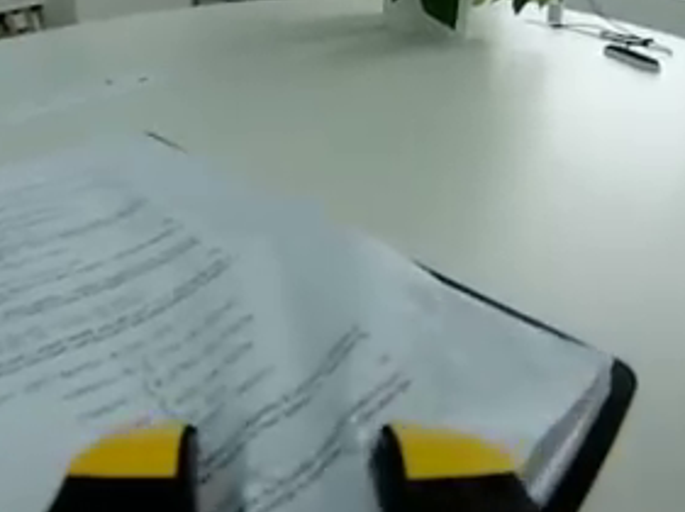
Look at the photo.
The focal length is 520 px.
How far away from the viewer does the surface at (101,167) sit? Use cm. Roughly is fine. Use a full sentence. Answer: The z-distance from the camera to the surface at (101,167) is 26 cm.
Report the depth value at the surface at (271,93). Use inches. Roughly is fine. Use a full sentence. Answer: The distance between the lens and the surface at (271,93) is 16 in.
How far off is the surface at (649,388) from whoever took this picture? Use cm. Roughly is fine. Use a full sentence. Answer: The surface at (649,388) appears at a camera distance of 15 cm.
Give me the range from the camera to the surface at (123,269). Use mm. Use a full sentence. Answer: Relative to the camera, the surface at (123,269) sits at a depth of 181 mm.
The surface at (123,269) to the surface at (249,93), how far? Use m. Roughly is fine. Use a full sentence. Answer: The surface at (123,269) and the surface at (249,93) sit about 0.27 m from each other.
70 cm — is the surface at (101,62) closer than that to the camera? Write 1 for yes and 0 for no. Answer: 1
